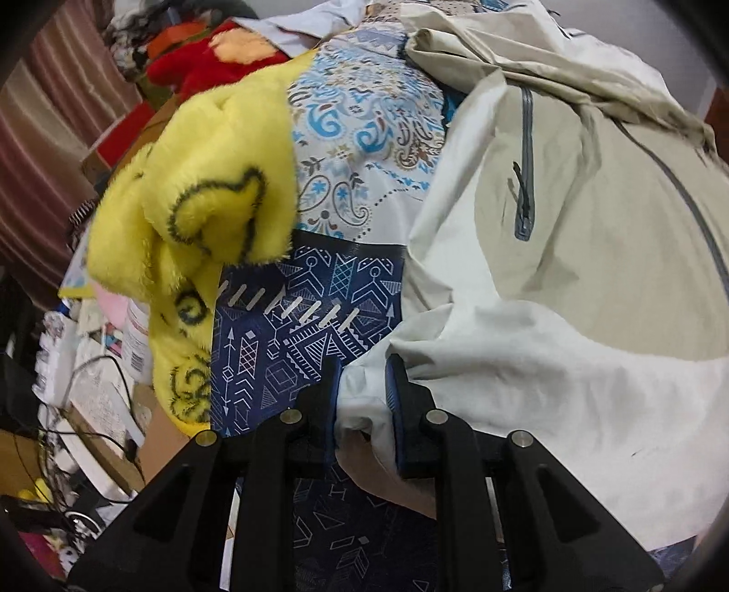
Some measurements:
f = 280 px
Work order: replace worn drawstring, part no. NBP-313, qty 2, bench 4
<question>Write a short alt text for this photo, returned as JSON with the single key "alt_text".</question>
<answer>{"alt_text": "A black two-fingered gripper pinching a beige and white garment on patterned fabric, with a fuzzy yellow cloth to the left and a cluttered area beside it."}</answer>
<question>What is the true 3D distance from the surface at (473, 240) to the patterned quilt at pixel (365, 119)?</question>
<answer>That's roughly 3.8 inches.</answer>
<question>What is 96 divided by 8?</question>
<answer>96 divided by 8 is 12.</answer>
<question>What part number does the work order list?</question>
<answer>NBP-313</answer>
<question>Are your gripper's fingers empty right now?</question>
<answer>No, they are pinching a piece of pale fabric.</answer>
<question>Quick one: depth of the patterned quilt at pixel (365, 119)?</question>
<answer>Its depth is about 5.8 inches.</answer>
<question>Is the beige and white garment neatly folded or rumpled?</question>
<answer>Rumpled and spread out</answer>
